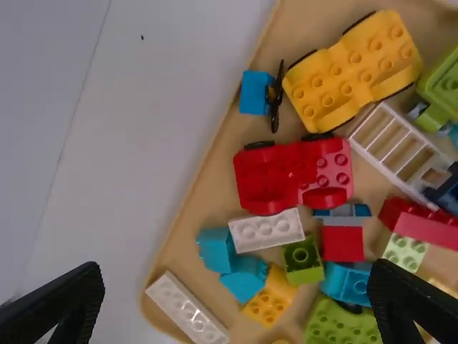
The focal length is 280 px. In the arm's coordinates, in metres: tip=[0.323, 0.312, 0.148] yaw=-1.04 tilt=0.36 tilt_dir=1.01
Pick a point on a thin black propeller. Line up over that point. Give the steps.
Thin black propeller: at (277, 97)
Going straight down, the gripper lands at: (265, 190)
Gap right in the picture ≈ 0.009 m
Gap up in the picture ≈ 0.077 m
Picture right, in the arm's axes = (cos(yaw), sin(yaw)) = (cos(-1.04), sin(-1.04)) = (0.506, -0.862)
Picture up, in the arm's axes = (-sin(yaw), cos(yaw)) = (0.862, 0.506)
Move = gap right × picture right + gap up × picture up = 0.009 × (0.506, -0.862) + 0.077 × (0.862, 0.506) = (0.071, 0.031) m
Goal = tip + move = (0.323, 0.312) + (0.071, 0.031) = (0.394, 0.343) m
Distance to move = √(0.071² + 0.031²) = 0.077 m
Already lined up (within 0.02 m)? 0.077 ≥ 0.02, so no
